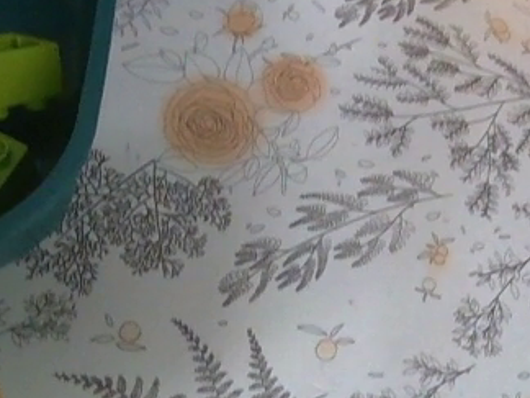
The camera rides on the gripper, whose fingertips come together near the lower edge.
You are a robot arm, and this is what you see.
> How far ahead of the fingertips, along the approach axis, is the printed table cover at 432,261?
155 millimeters
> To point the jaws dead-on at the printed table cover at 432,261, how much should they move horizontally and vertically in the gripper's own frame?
Right by 51 millimeters and down by 83 millimeters
